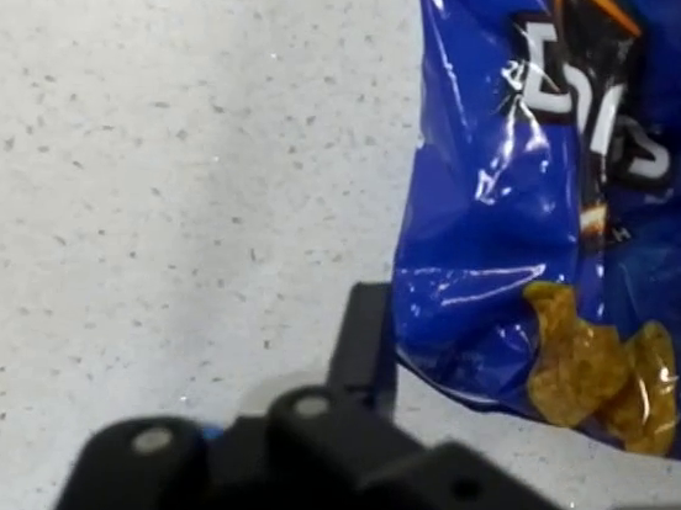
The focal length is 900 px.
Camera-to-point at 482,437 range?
28.1 centimetres
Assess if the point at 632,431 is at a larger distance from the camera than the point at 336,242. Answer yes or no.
no
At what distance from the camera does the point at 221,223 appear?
26.7 centimetres
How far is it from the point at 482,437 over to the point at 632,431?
8.8 centimetres
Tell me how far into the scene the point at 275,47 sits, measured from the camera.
24.5 centimetres
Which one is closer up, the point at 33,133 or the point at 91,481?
the point at 91,481
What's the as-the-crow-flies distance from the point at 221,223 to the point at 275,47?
5.4 centimetres
